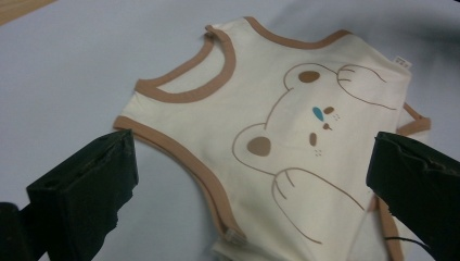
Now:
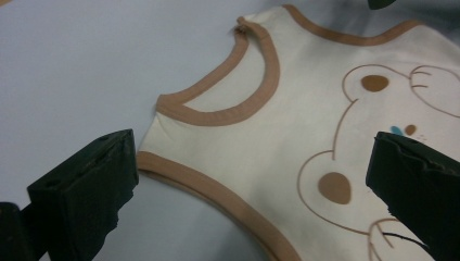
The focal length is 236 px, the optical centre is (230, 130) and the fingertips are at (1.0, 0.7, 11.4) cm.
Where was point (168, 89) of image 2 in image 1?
[145, 76]
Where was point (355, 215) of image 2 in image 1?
[269, 163]
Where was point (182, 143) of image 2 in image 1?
[152, 113]
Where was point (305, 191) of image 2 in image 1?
[237, 148]
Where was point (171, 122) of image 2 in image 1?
[146, 99]
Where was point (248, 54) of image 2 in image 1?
[212, 53]
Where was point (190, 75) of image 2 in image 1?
[164, 67]
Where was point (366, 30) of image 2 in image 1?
[309, 37]
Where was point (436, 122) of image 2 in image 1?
[351, 106]
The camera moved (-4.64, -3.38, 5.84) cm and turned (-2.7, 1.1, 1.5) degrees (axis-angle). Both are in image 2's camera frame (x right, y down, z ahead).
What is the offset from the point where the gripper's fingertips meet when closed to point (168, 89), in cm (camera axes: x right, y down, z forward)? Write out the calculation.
Same point in image 1: (145, 76)
Lens distortion: small
Corrected for the turn = (145, 76) rotated by (2.7, -1.1, -1.5) degrees = (137, 66)
Shift in x = 137 − 168 = -31 px
Pixels from centre = 137 − 230 = -93 px
Depth = (focal length × move right − pixels from centre × move ahead) / shift = (236 × (-4.64) − (-93) × 5.84) / (-31) = (-1095.04 − (-543.12)) / (-31) = -551.92 / (-31) = 17.8 cm
Right of the camera = (x − centre x) × depth / focal length = (168 − 230) × 17.8 / 236 = -4.7 cm
Down from the camera = (y − centre y) × depth / focal length = (89 − 130) × 17.8 / 236 = -3.1 cm
From the fingertips = (right, down, depth) − fingertips = (-4.7, -3.1, 17.8) − (1.0, 0.7, 11.4) = (-5.7, -3.8, 6.4) cm
Between the fingers? no
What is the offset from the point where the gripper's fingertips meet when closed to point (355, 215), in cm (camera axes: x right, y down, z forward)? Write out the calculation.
Same point in image 1: (269, 163)
Lens distortion: small
Corrected for the turn = (269, 163) rotated by (2.7, -1.1, -1.5) degrees = (265, 151)
Shift in x = 265 − 355 = -90 px
Pixels from centre = 265 − 230 = 35 px
Depth = (focal length × move right − pixels from centre × move ahead) / shift = (236 × (-4.64) − 35 × 5.84) / (-90) = (-1095.04 − 204.4) / (-90) = -1299.44 / (-90) = 14.4 cm
Right of the camera = (x − centre x) × depth / focal length = (355 − 230) × 14.4 / 236 = 7.6 cm
Down from the camera = (y − centre y) × depth / focal length = (215 − 130) × 14.4 / 236 = 5.2 cm
From the fingertips = (right, down, depth) − fingertips = (7.6, 5.2, 14.4) − (1.0, 0.7, 11.4) = (6.6, 4.5, 3.0) cm
Between the fingers? no
